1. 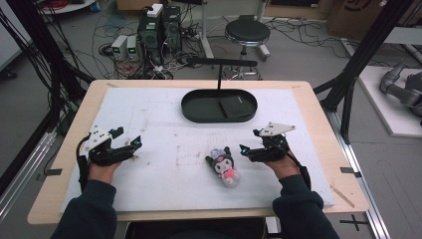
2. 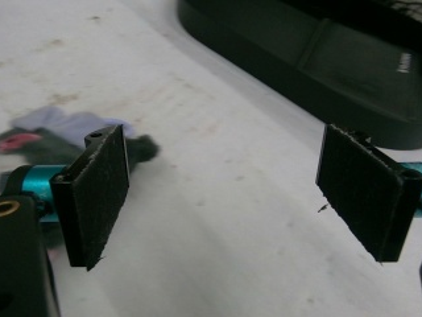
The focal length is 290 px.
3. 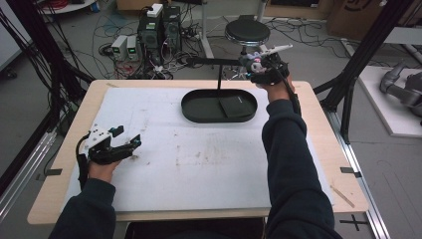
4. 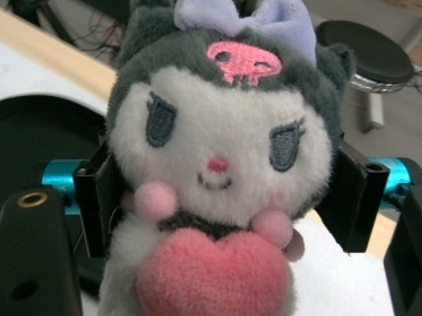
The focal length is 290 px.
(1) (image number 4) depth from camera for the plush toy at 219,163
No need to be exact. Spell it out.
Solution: Seven centimetres.
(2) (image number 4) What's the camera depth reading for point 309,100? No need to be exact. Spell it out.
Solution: Eight centimetres.
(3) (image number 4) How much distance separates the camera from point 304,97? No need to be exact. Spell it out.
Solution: Eight centimetres.
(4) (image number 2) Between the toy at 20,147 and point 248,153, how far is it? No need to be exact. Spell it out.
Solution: Fifteen centimetres.
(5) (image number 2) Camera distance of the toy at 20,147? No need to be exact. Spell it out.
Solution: Nineteen centimetres.
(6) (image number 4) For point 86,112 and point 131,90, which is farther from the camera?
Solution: Point 86,112.
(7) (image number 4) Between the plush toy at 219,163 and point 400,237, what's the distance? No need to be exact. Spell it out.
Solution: Five centimetres.
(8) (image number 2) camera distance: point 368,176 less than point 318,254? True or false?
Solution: True.
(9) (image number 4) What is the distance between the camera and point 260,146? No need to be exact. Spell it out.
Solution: Seven centimetres.
